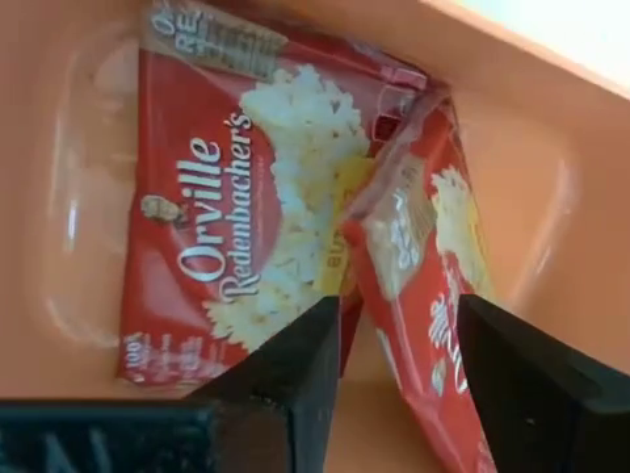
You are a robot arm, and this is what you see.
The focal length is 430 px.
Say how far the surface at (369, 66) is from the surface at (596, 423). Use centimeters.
14.1 centimetres.
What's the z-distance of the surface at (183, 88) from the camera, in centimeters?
15.4 centimetres.
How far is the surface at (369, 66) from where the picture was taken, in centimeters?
16.0 centimetres.
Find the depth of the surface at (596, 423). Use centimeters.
5.1 centimetres.
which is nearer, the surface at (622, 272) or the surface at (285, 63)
The surface at (285, 63).
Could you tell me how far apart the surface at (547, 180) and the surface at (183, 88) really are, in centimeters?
17.6 centimetres.
